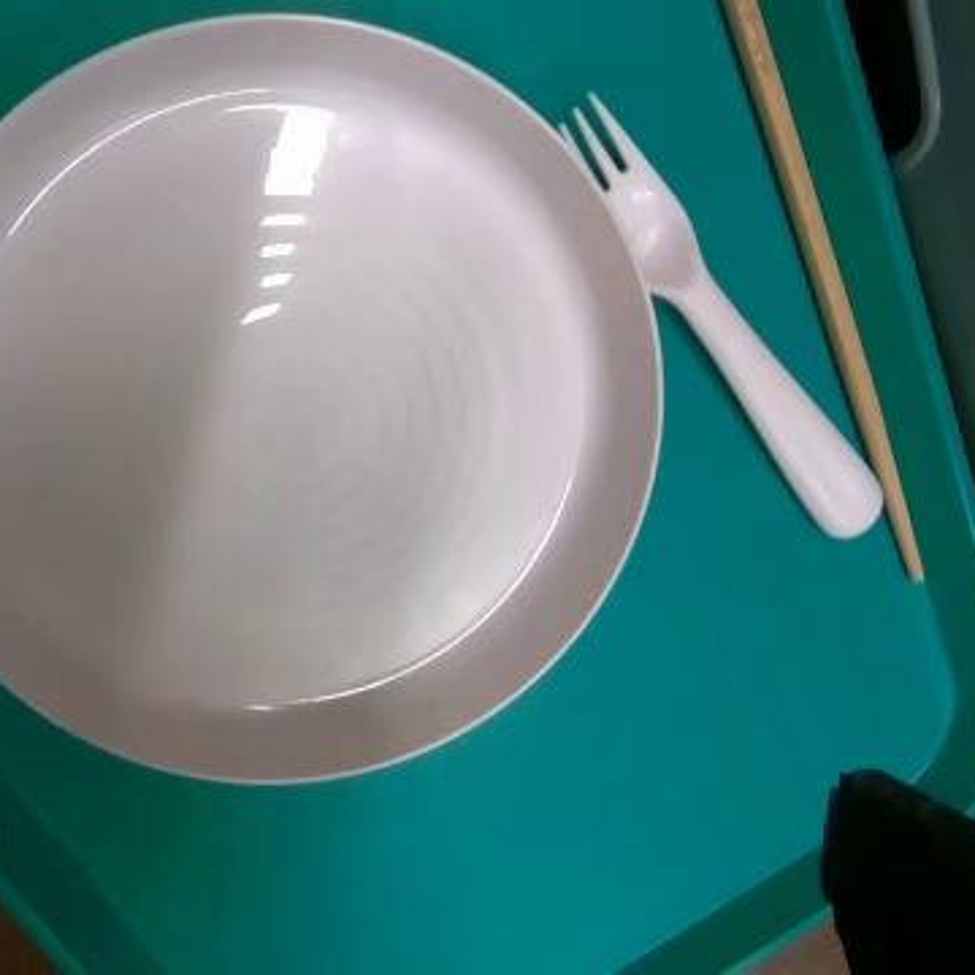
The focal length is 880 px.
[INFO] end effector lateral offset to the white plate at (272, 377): Left 3.4 cm
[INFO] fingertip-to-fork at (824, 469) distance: 21.1 cm
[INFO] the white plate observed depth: 22.3 cm
